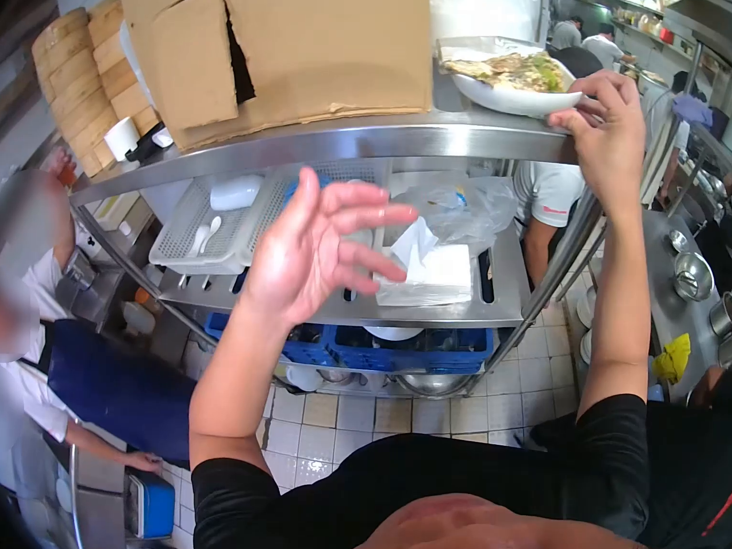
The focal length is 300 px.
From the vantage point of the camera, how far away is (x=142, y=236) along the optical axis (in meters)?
1.469

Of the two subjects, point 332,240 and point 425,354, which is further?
point 425,354

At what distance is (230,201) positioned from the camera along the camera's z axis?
2.933 feet

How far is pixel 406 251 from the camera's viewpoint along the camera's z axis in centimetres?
55.3

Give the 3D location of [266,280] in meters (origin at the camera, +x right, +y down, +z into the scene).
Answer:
(-0.073, 0.005, 0.209)

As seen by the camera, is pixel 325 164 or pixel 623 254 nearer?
pixel 623 254

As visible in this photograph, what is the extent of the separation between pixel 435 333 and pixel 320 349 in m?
0.387

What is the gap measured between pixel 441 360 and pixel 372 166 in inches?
25.22

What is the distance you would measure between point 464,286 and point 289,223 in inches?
18.42

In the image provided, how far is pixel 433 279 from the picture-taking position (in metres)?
0.584

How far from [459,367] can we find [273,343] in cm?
82.8

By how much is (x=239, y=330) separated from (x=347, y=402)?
1457 mm

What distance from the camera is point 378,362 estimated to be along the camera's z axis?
949mm

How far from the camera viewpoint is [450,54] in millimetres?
345

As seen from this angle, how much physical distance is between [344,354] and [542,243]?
71.4 centimetres

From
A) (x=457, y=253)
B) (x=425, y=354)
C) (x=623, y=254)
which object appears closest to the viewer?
(x=623, y=254)

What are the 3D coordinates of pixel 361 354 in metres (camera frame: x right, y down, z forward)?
(-0.016, 0.255, 0.923)

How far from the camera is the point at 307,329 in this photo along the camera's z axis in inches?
39.57

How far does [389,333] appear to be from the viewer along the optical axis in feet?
2.846

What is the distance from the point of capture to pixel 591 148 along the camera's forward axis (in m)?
0.191

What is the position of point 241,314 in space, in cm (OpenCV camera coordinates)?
(-10.6, 3.5, 23.4)

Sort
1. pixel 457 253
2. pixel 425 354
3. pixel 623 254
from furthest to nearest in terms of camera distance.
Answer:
pixel 425 354, pixel 457 253, pixel 623 254
